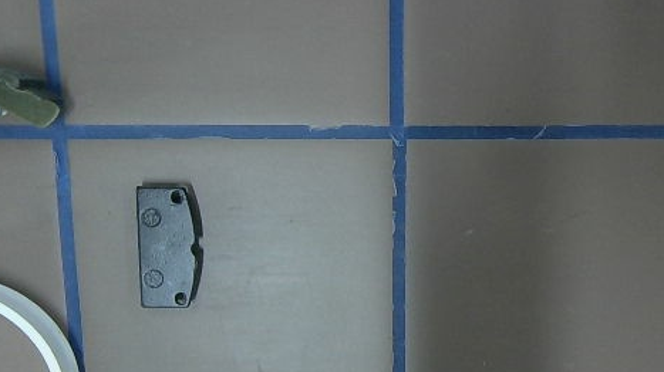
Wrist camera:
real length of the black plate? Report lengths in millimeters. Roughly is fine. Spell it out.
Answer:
ninety-two millimetres
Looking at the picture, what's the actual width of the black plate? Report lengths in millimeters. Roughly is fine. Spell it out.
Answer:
forty-four millimetres
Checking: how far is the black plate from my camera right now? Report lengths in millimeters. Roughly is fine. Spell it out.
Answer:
four hundred seventy-four millimetres
